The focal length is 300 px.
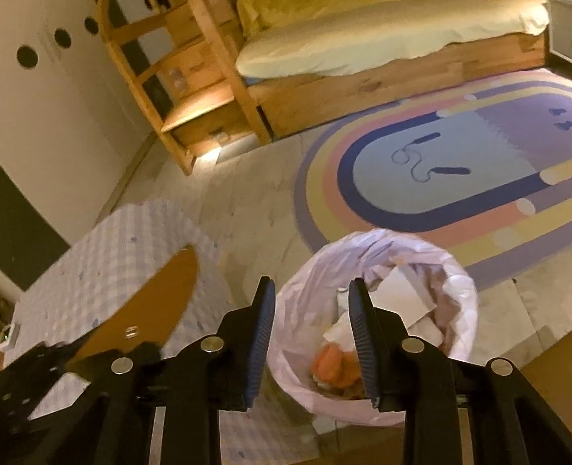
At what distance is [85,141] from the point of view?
149.0 cm

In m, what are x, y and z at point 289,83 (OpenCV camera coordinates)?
(0.006, -0.604, 1.125)

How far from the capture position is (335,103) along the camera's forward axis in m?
1.189

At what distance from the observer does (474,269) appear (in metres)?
0.582

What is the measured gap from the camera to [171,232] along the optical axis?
21.04 inches

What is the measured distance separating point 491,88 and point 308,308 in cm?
123.9

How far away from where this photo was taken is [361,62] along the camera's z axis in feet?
3.388

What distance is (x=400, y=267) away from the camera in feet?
1.387

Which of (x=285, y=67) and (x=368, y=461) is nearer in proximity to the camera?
(x=368, y=461)

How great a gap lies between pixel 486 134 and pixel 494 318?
66.4cm

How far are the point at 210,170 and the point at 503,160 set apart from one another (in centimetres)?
124.7

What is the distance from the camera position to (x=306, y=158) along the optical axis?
1.143m

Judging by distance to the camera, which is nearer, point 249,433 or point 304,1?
point 249,433

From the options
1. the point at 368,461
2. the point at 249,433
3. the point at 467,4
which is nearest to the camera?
the point at 368,461

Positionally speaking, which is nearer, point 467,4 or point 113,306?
point 113,306

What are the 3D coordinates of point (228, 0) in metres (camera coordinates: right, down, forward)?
(-0.386, -1.385, 1.402)

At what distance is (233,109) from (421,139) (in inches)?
34.88

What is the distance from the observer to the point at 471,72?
1.020m

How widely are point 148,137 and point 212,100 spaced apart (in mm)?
1149

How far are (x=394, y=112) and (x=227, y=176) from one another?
0.775 metres

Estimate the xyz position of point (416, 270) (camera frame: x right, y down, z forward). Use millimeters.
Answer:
(188, 58, 408)

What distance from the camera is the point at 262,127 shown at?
50.66 inches

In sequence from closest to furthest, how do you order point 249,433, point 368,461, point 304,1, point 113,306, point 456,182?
1. point 368,461
2. point 249,433
3. point 113,306
4. point 456,182
5. point 304,1
